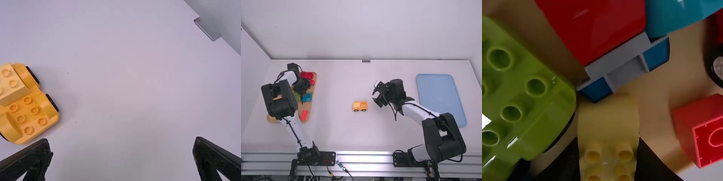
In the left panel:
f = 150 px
Query: Before approaching the lighter yellow block near (11, 85), how far must I move horizontally and vertically to be lined up (inches)?
Result: 4.7 inches left and 0.4 inches up, roughly.
Query: What advance is still needed to bring the fingertips level with the lighter yellow block near (11, 85) (inches)?
Result: I'd say 2.9 inches.
